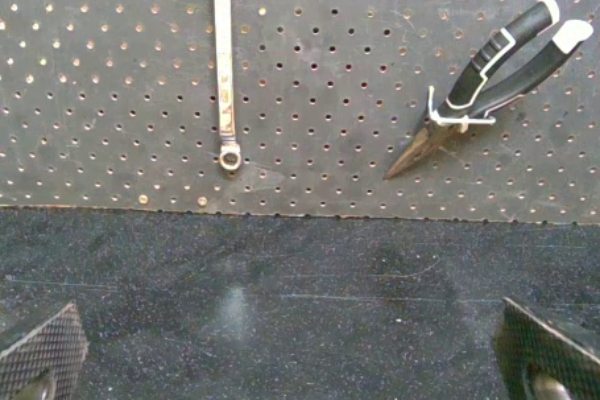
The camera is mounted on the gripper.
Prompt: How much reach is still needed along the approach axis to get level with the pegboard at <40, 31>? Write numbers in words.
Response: twenty-five centimetres

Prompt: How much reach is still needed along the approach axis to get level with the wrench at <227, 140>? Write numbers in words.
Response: twenty-five centimetres

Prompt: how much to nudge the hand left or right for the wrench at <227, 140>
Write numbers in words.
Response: left six centimetres

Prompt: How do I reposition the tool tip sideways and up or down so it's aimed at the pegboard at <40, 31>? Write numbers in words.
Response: left twenty centimetres; up two centimetres

